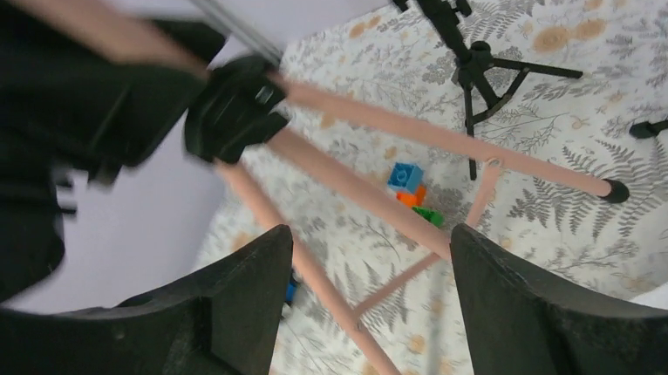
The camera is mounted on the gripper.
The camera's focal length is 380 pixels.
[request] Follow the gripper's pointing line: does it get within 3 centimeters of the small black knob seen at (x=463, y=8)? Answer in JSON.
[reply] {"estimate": false}
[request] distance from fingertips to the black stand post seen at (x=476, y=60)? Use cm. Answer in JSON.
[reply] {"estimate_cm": 28.4}
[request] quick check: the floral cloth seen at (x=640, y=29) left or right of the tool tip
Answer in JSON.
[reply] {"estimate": "right"}
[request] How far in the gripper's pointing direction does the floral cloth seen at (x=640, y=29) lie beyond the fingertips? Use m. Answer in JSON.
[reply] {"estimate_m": 0.287}
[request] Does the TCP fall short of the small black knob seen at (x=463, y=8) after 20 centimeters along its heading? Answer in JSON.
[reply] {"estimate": true}
